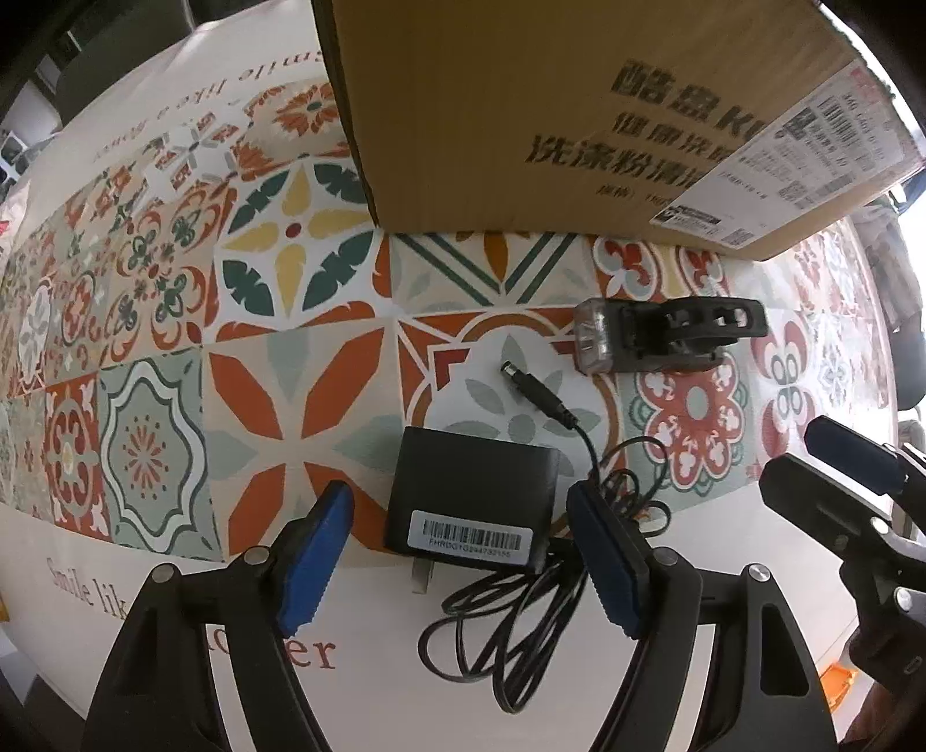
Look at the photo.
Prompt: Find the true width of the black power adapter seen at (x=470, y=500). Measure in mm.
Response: Roughly 50 millimetres

